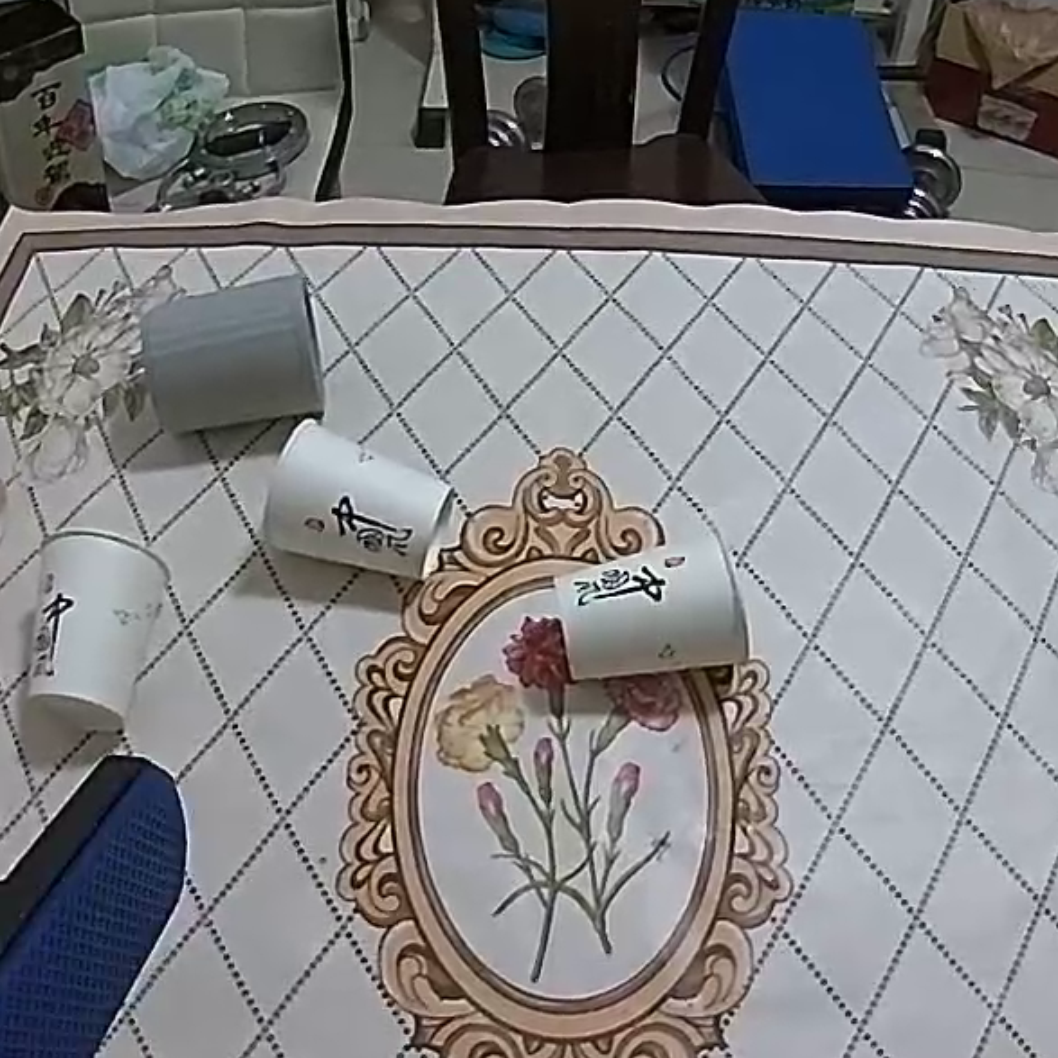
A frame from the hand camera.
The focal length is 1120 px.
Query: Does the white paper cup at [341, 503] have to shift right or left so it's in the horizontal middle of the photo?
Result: right
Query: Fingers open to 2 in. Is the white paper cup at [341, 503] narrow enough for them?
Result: nope
